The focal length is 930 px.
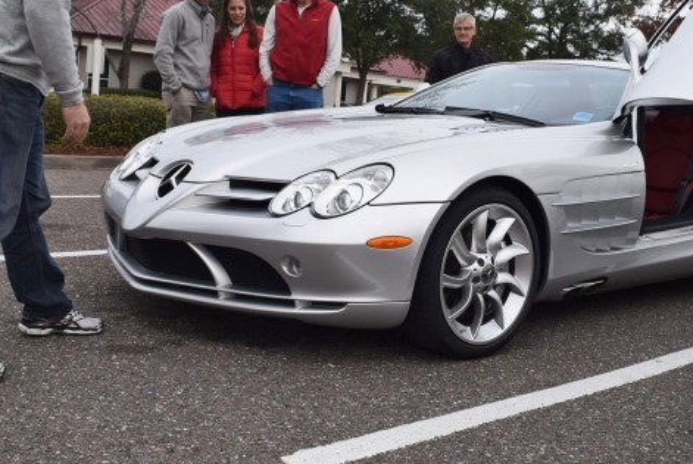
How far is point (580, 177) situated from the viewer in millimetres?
3907

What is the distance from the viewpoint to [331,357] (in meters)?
3.57

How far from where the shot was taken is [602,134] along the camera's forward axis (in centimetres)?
418

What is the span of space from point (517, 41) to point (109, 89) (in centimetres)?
1776

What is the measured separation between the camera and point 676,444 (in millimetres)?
2945

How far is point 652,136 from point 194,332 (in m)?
2.78

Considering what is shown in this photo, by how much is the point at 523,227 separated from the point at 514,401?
0.79 meters

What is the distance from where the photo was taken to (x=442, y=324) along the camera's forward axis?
3479 millimetres

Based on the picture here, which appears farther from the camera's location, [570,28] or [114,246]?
[570,28]

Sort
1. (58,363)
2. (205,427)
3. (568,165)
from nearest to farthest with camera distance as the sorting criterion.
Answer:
(205,427)
(58,363)
(568,165)

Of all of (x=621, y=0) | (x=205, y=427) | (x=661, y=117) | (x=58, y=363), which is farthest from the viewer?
(x=621, y=0)

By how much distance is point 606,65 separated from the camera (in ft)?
16.0

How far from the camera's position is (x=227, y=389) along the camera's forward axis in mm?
3136

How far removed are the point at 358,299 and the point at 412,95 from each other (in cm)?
219

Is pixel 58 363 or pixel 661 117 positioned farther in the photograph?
pixel 661 117

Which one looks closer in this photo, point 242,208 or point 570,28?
point 242,208

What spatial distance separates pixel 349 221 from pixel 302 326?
0.80 meters

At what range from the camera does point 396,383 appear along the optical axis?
10.9ft

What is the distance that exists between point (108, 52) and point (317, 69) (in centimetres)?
3912

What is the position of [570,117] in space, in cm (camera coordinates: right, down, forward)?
(105, -54, 432)

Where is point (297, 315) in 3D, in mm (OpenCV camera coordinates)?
(-174, 301, 3377)

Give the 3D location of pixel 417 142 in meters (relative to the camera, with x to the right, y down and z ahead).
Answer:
(0.28, -0.36, 3.69)

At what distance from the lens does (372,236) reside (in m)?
3.28
